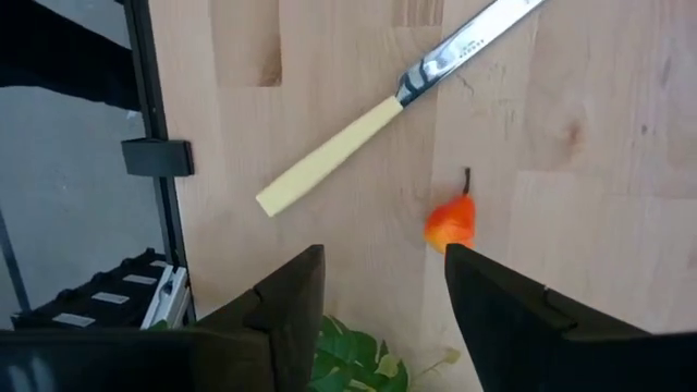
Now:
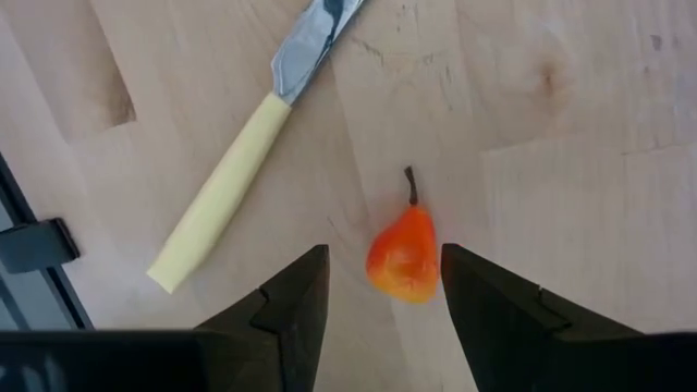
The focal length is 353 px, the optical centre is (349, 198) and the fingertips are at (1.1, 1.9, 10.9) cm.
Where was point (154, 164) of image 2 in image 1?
[281, 121]
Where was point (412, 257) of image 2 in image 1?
[460, 226]
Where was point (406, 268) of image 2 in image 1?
[455, 233]
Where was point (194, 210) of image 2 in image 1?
[307, 161]
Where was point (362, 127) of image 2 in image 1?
[444, 134]
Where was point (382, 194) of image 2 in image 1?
[445, 181]
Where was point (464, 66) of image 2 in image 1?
[524, 113]
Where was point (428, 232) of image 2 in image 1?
[471, 214]
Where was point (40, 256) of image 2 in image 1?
[159, 167]
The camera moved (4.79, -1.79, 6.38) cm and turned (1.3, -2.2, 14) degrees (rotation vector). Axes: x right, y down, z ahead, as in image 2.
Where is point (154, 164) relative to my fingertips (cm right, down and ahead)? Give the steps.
Same point in image 1: (281, 121)
Lens distortion: small
Corrected for the turn = (281, 121) rotated by (-1.3, 2.2, -14) degrees = (280, 147)
Shift in x = 280 − 154 = 126 px
Pixels from centre = 280 − 349 = -69 px
Depth = (focal length × move right − pixels from centre × move ahead) / shift = (353 × 4.79 − (-69) × 6.38) / 126 = (1690.87 − (-440.22)) / 126 = 2131.09 / 126 = 16.9 cm
Right of the camera = (x − centre x) × depth / focal length = (154 − 349) × 16.9 / 353 = -9.3 cm
Down from the camera = (y − centre y) × depth / focal length = (164 − 198) × 16.9 / 353 = -1.6 cm
From the fingertips = (right, down, depth) − fingertips = (-9.3, -1.6, 16.9) − (1.1, 1.9, 10.9) = (-10.4, -3.5, 6.0) cm
Between the fingers? no
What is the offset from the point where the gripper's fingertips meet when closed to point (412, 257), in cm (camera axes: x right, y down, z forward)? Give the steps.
Same point in image 1: (460, 226)
Lens distortion: small
Corrected for the turn = (460, 226) rotated by (-1.3, 2.2, -14) degrees = (480, 205)
Shift in x = 480 − 412 = 68 px
Pixels from centre = 480 − 349 = 131 px
Depth = (focal length × move right − pixels from centre × move ahead) / shift = (353 × 4.79 − 131 × 6.38) / 68 = (1690.87 − 835.78) / 68 = 855.09 / 68 = 12.6 cm
Right of the camera = (x − centre x) × depth / focal length = (412 − 349) × 12.6 / 353 = 2.2 cm
Down from the camera = (y − centre y) × depth / focal length = (257 − 198) × 12.6 / 353 = 2.1 cm
From the fingertips = (right, down, depth) − fingertips = (2.2, 2.1, 12.6) − (1.1, 1.9, 10.9) = (1.1, 0.2, 1.7) cm
Between the fingers? maybe
